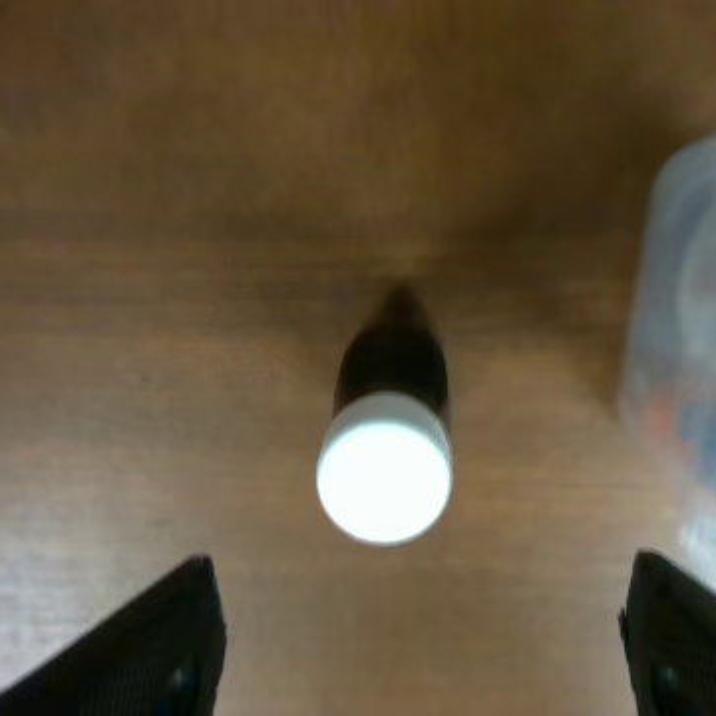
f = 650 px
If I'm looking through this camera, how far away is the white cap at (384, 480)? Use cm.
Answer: 14.0
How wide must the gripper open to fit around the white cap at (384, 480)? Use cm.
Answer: 2.8
